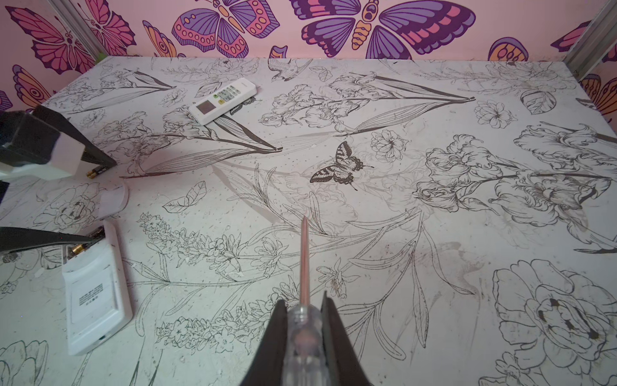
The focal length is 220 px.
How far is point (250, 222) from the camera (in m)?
0.287
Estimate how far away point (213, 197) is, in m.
0.316
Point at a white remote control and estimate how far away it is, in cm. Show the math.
Location: (228, 97)
Endpoints: (195, 117), (251, 83)
Span in the image = sqrt((251 - 195)**2 + (117 - 83)**2) = 66 px
True span ~ 12.8 cm
Distance = focal length * true span / span in the image = 220 * 12.8 / 66 = 42.7 cm
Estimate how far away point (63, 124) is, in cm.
23.5
